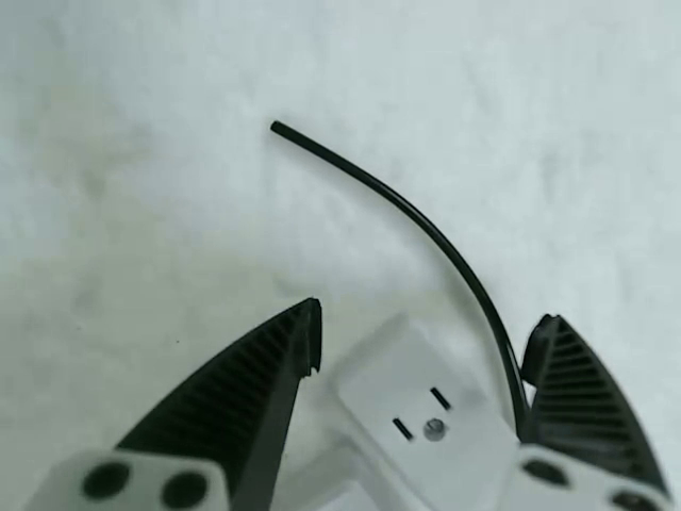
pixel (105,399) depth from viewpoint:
14.9 cm
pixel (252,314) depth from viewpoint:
14.5 cm
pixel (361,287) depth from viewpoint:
14.3 cm
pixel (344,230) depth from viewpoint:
14.3 cm
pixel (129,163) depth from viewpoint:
14.6 cm
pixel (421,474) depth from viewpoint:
12.5 cm
